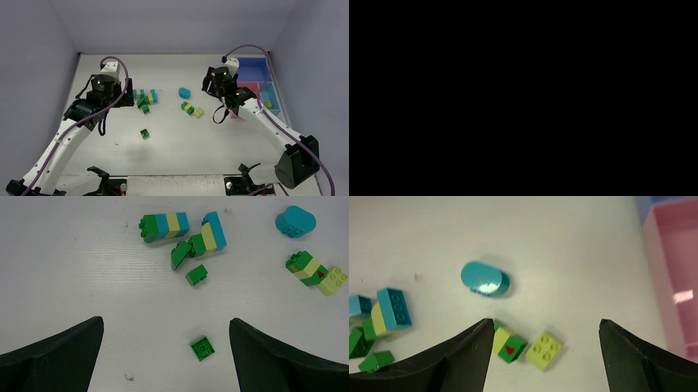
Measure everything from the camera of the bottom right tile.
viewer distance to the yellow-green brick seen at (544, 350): 32 centimeters
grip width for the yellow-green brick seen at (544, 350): 4 centimeters
